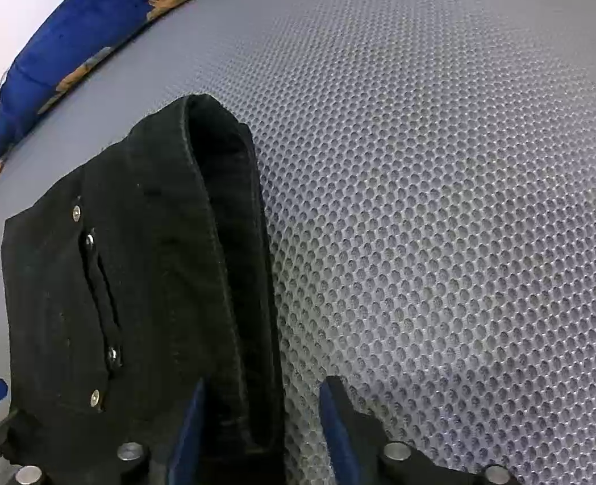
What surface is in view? A grey textured, dimpled surface
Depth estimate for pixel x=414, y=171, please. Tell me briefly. Measured from the camera, pixel x=414, y=171 is 15.9cm away.
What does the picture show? A folded black garment with metal buttons lies on a grey dimpled surface, with a patterned blue fabric item in the upper left corner and gripper fingers at the bottom.
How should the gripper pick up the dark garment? Pinch a fold and lift gently
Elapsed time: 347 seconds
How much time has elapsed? 347 seconds have elapsed.
